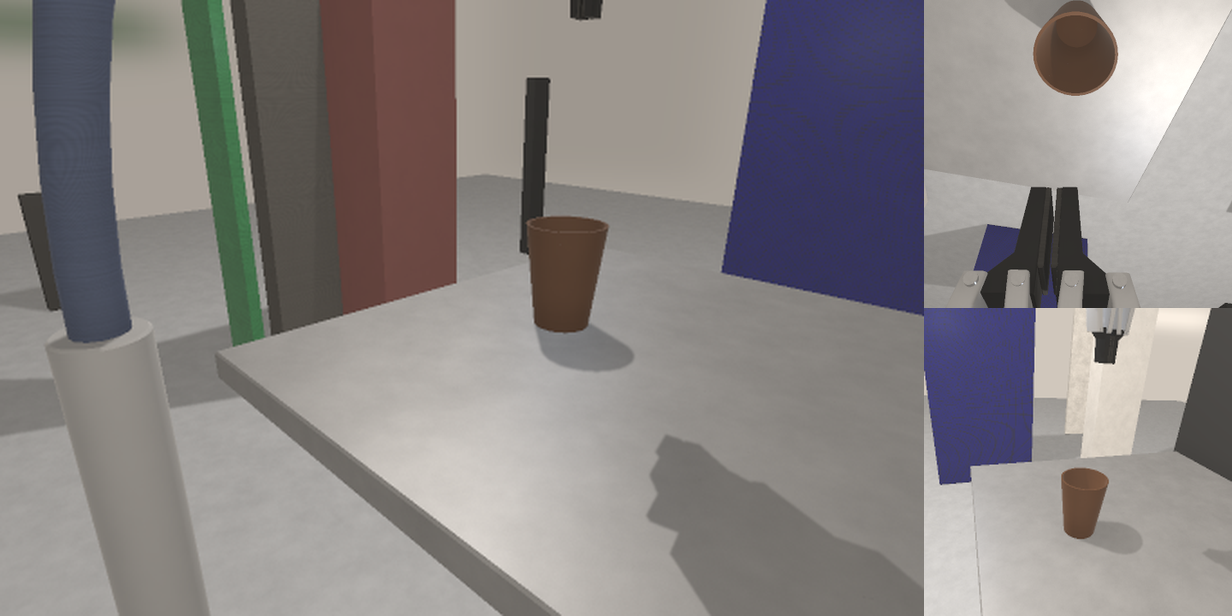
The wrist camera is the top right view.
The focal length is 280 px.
In the real scene, the cup seen at (x=1075, y=50) and the spot at (x=1166, y=248) are separated by 70.0 inches, point to point.
In the real scene, the spot at (x=1168, y=77) and the spot at (x=1132, y=146) are separated by 5.2 inches, point to point.
In the real scene, the spot at (x=1141, y=5) and the spot at (x=1077, y=146) are separated by 9.3 inches, point to point.
In the real scene, the spot at (x=1141, y=181) and the spot at (x=1032, y=50) are separated by 46.5 inches, point to point.
The estimated depth of the spot at (x=1141, y=181) from the camera is 57.3 inches.
Measured from the camera, the cup seen at (x=1075, y=50) is 14.5 inches away.
